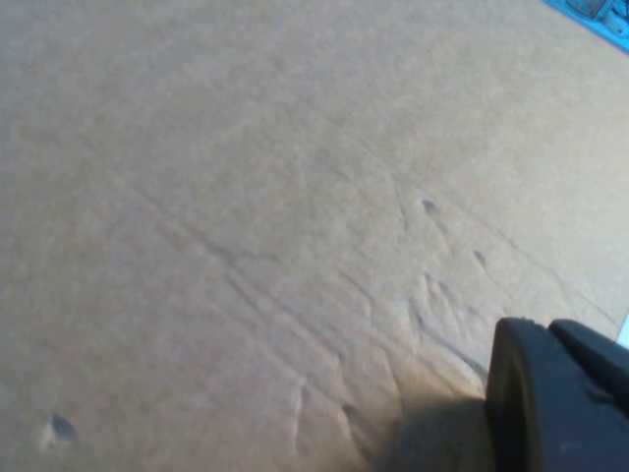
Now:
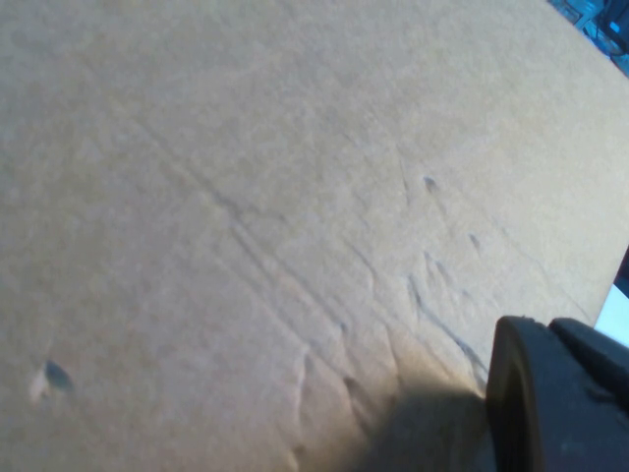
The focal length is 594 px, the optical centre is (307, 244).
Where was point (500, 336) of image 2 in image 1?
on the gripper
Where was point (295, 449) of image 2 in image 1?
out of view
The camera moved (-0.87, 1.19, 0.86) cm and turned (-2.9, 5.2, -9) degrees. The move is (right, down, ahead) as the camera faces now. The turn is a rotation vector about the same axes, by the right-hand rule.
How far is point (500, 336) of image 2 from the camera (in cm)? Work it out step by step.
Same point in image 1: it moves with the camera, so can't triangulate
Depth ~ 11.3 cm
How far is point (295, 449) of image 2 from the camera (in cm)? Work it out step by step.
Same point in image 1: out of view, so can't triangulate
Depth ~ 9.7 cm
